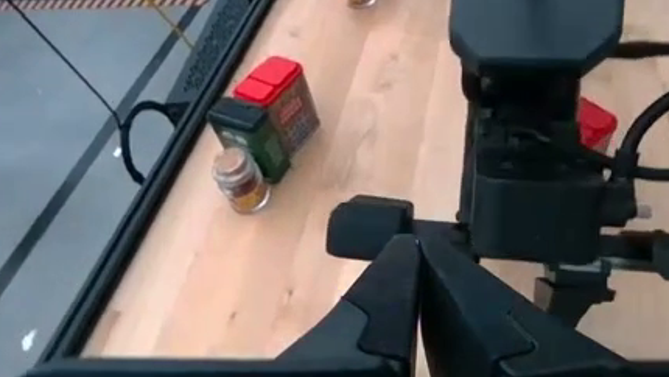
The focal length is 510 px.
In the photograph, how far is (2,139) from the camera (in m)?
2.14

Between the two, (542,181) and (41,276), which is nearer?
(542,181)

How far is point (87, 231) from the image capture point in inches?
67.03

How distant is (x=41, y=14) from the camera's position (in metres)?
2.79

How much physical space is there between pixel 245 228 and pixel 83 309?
154mm

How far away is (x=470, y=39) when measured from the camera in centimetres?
17.7

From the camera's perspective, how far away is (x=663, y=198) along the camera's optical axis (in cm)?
41.0

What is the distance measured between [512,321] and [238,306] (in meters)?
0.40

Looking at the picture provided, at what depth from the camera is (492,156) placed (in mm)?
216

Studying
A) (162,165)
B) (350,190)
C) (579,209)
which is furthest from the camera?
(162,165)

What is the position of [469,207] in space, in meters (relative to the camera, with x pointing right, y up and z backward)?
(0.067, -0.010, -0.246)

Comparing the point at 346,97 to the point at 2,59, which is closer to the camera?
the point at 346,97

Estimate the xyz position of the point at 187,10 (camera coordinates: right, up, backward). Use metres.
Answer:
(-0.718, 0.876, -2.496)

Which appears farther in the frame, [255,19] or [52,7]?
[52,7]

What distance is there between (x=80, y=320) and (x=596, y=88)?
54.0cm

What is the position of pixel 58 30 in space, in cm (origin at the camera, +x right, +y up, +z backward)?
(-141.0, 81.1, -263.9)

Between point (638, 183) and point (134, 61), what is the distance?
227.9 centimetres

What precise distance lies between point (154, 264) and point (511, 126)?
370 millimetres

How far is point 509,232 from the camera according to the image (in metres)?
0.20

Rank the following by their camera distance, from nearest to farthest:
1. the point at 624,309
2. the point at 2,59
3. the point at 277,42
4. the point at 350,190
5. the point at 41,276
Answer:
the point at 624,309
the point at 350,190
the point at 277,42
the point at 41,276
the point at 2,59

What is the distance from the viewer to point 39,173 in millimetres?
1952

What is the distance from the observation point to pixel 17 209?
1.85 m

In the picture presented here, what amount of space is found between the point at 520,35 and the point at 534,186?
5.7cm
